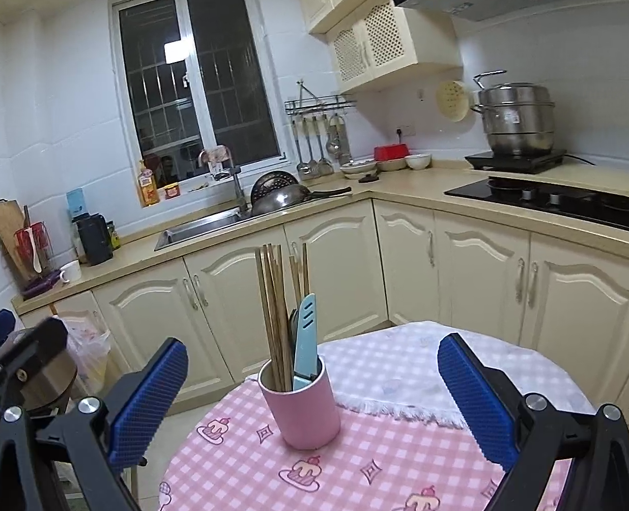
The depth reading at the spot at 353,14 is 1.34 m.
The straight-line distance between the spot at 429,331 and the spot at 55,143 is 1.92 m.
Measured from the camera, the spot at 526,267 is 0.74 m away.
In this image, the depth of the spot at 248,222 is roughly 1.26 m.
